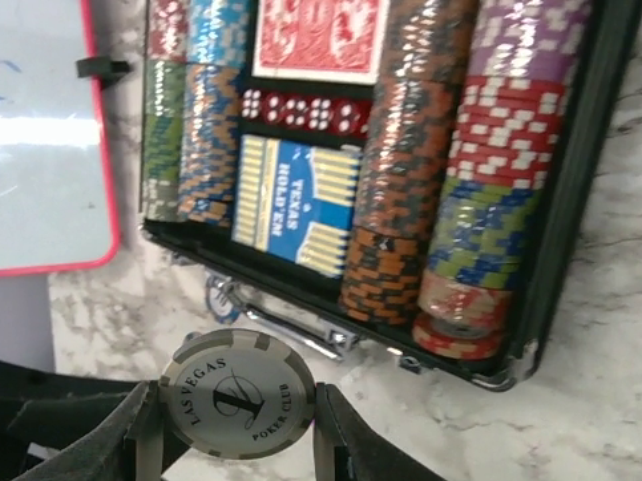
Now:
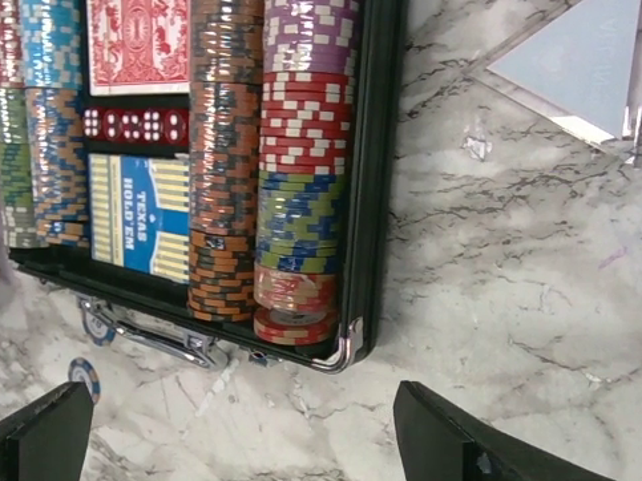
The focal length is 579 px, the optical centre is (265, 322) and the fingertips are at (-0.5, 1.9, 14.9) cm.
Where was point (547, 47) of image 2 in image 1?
out of view
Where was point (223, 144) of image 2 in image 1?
[408, 143]
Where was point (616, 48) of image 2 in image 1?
out of view
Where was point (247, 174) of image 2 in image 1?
[428, 177]
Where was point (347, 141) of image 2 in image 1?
[553, 155]
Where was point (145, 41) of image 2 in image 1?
[324, 26]
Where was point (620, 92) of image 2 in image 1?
out of view
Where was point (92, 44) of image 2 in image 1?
[262, 23]
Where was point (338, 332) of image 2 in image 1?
[509, 351]
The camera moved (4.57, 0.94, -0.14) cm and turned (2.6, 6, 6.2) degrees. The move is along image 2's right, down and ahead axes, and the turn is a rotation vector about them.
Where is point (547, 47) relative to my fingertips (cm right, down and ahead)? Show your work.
Same point in image 1: out of view, so can't triangulate
Estimated depth ~ 20.1 cm
Right of the camera ~ 9.9 cm
Down from the camera ~ -9.7 cm
From the fingertips = (right, down, depth) - fingertips = (9.9, -9.7, 20.1) - (-0.5, 1.9, 14.9) = (10.4, -11.6, 5.2) cm
Would the fingertips close on that exact spot? no
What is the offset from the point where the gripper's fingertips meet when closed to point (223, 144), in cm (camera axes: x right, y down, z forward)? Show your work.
Same point in image 1: (408, 143)
Lens distortion: small
With the camera's turn undone = (408, 143) rotated by (-2.6, -6, -6.2) degrees = (326, 164)
Parallax in x = 326 - 223 = 103 px
Pixels from centre = 326 - 265 = 61 px
Depth = (focal length * move right - pixels from centre * move ahead) / parallax = (579 * 4.57 - 61 * (-0.14)) / 103 = (2646.03 - (-8.54)) / 103 = 2654.57 / 103 = 25.8 cm
Right of the camera = (x - centre x) * depth / focal length = (223 - 265) * 25.8 / 579 = -1.9 cm
Down from the camera = (y - centre y) * depth / focal length = (144 - 322) * 25.8 / 579 = -7.9 cm
From the fingertips = (right, down, depth) - fingertips = (-1.9, -7.9, 25.8) - (-0.5, 1.9, 14.9) = (-1.4, -9.8, 10.9) cm
Would the fingertips close on that exact spot? no
